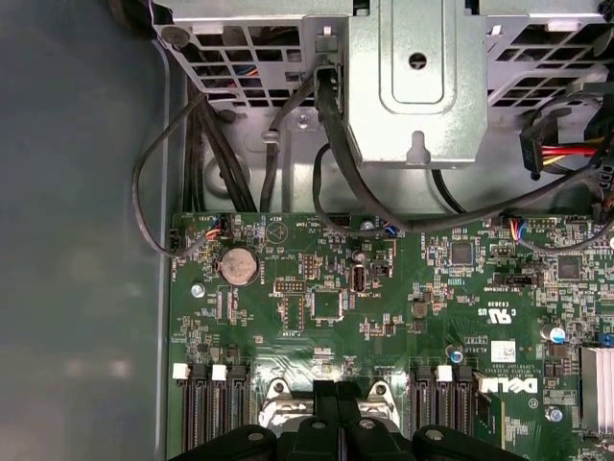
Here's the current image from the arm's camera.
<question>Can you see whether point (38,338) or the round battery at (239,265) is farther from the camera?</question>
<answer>The round battery at (239,265)</answer>
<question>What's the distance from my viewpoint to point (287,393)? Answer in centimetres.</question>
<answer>20.7 cm</answer>
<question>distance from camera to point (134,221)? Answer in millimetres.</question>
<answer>181 mm</answer>
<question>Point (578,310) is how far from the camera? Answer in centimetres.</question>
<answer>20.4 cm</answer>
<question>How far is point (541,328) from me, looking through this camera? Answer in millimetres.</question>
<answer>205 mm</answer>
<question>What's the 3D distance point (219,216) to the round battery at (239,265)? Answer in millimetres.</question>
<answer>29 mm</answer>
